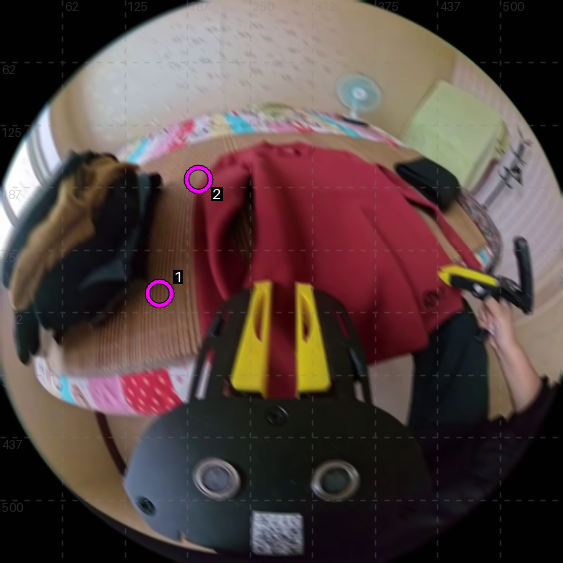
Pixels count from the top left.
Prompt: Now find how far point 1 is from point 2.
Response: roughly 29.1 cm

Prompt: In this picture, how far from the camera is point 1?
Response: roughly 19.8 cm

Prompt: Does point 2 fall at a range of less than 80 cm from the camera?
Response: yes

